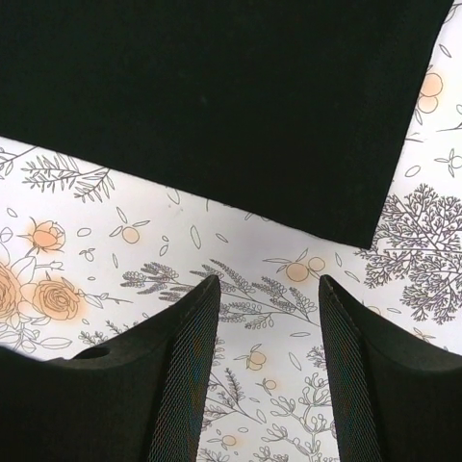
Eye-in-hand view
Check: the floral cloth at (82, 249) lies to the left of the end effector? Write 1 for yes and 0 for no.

1

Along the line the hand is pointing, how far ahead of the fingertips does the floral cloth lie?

1.7 inches

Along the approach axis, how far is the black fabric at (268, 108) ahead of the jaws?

2.8 inches

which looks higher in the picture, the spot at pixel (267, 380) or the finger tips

the finger tips

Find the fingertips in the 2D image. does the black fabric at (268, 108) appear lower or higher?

higher

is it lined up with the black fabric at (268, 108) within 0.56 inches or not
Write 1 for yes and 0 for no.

0

